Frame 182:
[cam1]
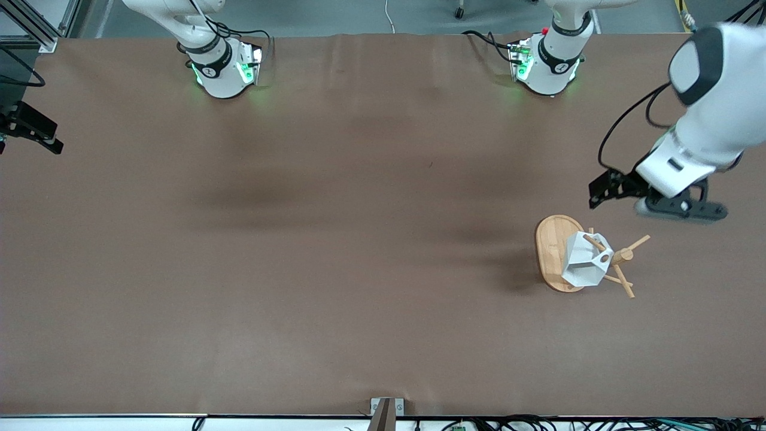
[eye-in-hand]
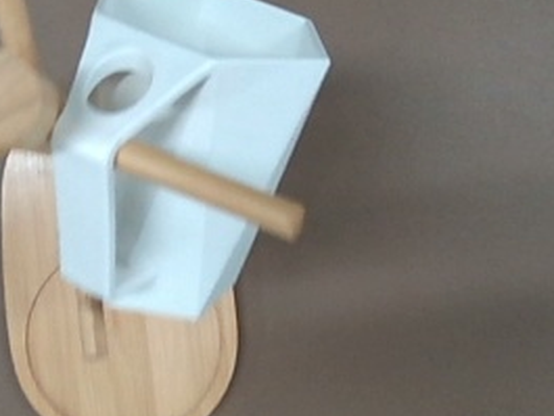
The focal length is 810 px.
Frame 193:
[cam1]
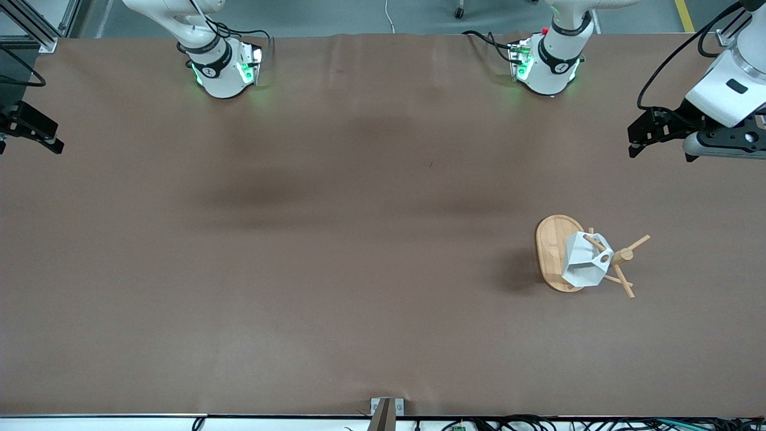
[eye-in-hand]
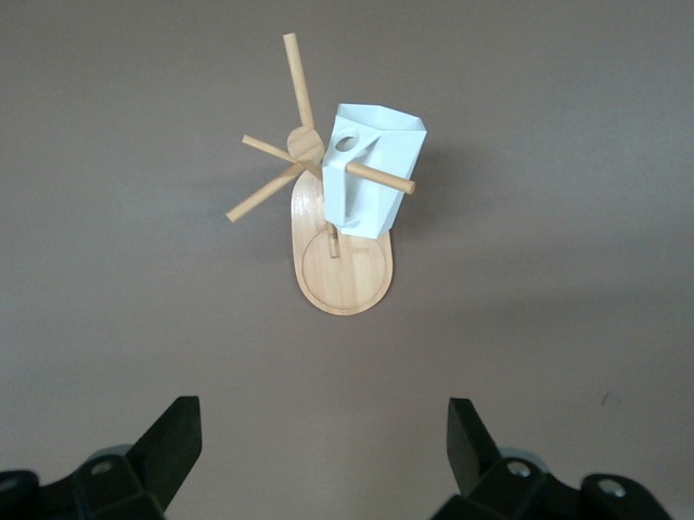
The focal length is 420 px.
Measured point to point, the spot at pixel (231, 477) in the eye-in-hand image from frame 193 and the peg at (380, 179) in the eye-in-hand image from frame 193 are 55.0 cm apart.
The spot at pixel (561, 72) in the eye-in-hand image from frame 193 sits 56.3 cm from the camera.
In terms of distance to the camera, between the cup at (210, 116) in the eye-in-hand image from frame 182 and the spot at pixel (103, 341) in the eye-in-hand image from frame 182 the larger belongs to the spot at pixel (103, 341) in the eye-in-hand image from frame 182.
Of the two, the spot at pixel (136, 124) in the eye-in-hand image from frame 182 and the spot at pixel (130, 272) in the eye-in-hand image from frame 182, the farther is the spot at pixel (130, 272) in the eye-in-hand image from frame 182.
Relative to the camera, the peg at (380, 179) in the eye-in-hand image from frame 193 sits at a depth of 31.5 cm.
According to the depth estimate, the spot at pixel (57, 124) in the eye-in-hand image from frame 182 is 23.1 cm from the camera.
